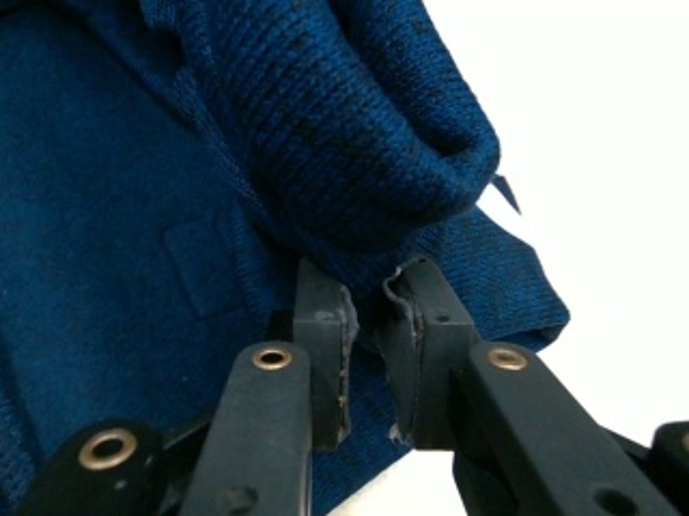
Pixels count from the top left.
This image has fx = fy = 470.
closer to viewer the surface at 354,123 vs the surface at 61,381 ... The surface at 354,123
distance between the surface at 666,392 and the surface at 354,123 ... 161 mm
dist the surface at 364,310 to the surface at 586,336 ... 113 mm
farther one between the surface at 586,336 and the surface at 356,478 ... The surface at 586,336
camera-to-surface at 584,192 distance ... 207 mm
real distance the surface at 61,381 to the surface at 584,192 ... 208 mm
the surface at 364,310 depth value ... 97 mm
